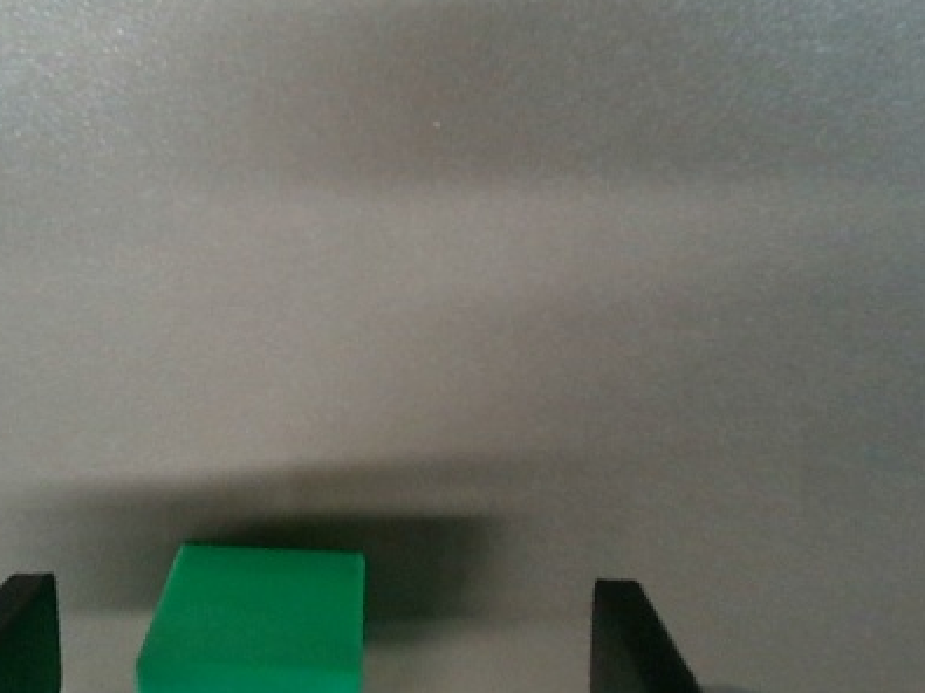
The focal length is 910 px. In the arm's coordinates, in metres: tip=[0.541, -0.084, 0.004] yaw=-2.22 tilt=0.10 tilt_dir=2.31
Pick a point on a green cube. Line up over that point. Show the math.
Green cube: pixel (249, 663)
Where the gripper would land: (327, 636)
Gap right in the picture ~ -0.008 m
Gap up in the picture ~ 0.011 m (as if seen from straight overhead; perspective puts the point's pixel below the landing spot)
Picture right, in the arm's axes = (cos(yaw), sin(yaw)) = (cos(-2.22), sin(-2.22)) = (-0.605, -0.797)
Picture up, in the arm's axes = (-sin(yaw), cos(yaw)) = (0.797, -0.605)
Move = gap right * picture right + gap up * picture up = -0.008 * (-0.605, -0.797) + 0.011 * (0.797, -0.605) = (0.014, 0.000) m
Goal = tip + move = (0.541, -0.084) + (0.014, 0.000) = (0.555, -0.084) m
Distance to move = sqrt(0.014**2 + 0.000**2) = 0.014 m
Already lined up (within 0.02 m)? 0.014 < 0.02, so yes
